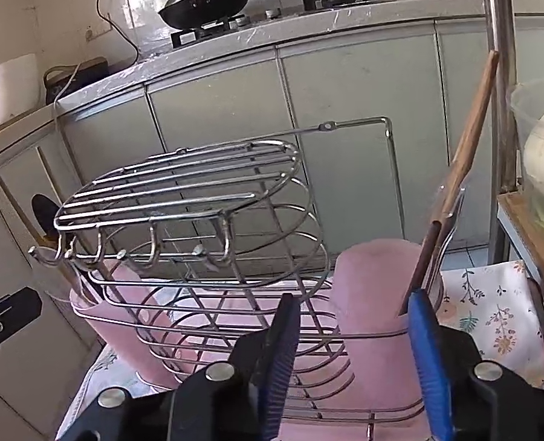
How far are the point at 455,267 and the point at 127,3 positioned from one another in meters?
1.684

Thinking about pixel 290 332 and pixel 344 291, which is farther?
pixel 344 291

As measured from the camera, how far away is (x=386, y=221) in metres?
1.064

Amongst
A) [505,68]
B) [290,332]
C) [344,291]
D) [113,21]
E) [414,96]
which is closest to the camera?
[290,332]

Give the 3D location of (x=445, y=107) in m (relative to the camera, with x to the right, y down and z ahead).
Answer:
(0.434, -0.292, 0.845)

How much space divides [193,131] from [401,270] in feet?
3.018

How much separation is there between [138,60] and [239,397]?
170.0cm

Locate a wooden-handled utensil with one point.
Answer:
(466, 145)

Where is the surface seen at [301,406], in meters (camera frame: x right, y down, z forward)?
(0.018, 0.148, 0.270)

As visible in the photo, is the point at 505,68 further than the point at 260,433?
Yes

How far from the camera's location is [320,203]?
106.9 cm

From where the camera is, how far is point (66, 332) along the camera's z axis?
1.019 meters

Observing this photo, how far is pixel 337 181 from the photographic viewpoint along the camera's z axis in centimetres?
102.3

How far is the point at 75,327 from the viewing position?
3.475ft

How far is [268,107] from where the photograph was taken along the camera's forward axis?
0.942 meters

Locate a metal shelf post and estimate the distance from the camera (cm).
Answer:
(499, 9), 33.5 cm

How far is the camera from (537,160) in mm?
311

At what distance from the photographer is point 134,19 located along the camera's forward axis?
1.397 m

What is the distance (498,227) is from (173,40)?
3.590 feet
